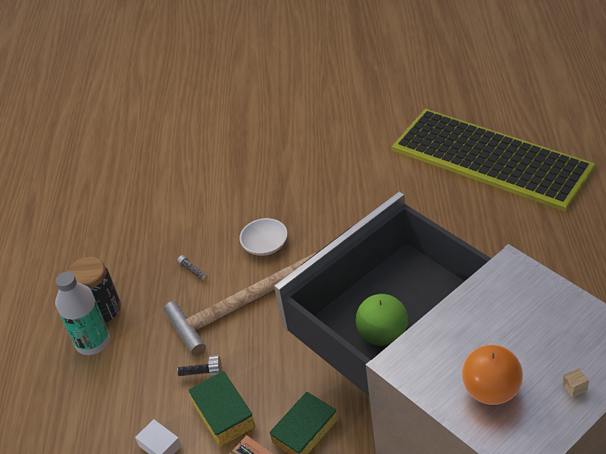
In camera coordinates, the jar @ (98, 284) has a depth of 1.56 metres.
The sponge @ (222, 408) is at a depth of 1.43 metres.
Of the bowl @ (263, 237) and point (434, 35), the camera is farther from point (434, 35).
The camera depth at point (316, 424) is 1.40 metres.
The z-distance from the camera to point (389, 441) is 1.31 metres.
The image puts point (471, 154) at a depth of 1.79 metres.
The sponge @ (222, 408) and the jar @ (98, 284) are 0.31 metres apart.
